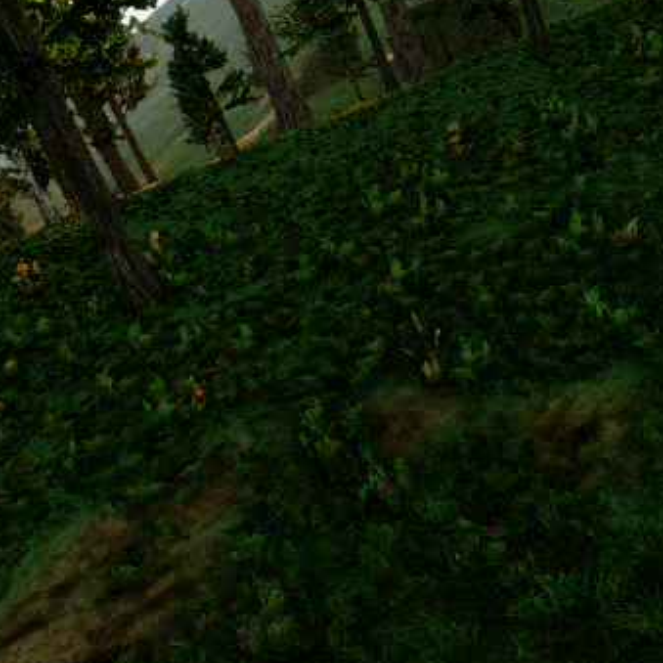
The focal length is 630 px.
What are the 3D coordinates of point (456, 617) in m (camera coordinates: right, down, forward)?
(0.78, 1.67, 4.08)

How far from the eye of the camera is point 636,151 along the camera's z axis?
873 cm

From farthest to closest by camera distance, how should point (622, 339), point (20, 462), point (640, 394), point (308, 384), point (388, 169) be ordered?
point (388, 169) > point (20, 462) > point (308, 384) > point (622, 339) > point (640, 394)

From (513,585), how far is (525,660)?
410mm

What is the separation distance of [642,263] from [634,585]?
14.3ft

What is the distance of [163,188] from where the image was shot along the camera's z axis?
17306mm

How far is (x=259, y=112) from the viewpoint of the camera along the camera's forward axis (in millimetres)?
47551

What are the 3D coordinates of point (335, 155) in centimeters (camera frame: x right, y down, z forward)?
(10, -411, 1402)

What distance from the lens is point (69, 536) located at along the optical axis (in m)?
7.18

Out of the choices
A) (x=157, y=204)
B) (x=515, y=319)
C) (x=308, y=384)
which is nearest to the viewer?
(x=515, y=319)

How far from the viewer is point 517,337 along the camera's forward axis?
22.3 feet

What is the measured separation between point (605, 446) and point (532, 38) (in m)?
12.2

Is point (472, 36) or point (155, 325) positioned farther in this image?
point (472, 36)

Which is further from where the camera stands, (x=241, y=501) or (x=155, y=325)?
(x=155, y=325)

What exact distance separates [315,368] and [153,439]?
2030 mm

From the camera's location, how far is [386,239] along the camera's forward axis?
30.5 feet

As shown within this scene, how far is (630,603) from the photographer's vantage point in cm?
359

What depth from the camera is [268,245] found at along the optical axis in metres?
11.9

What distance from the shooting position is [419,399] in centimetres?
659

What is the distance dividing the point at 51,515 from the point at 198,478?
1.74m

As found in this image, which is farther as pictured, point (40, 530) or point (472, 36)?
point (472, 36)

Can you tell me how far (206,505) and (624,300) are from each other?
15.7ft

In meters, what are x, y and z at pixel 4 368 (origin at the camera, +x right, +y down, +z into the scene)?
(-5.42, 0.49, 11.36)
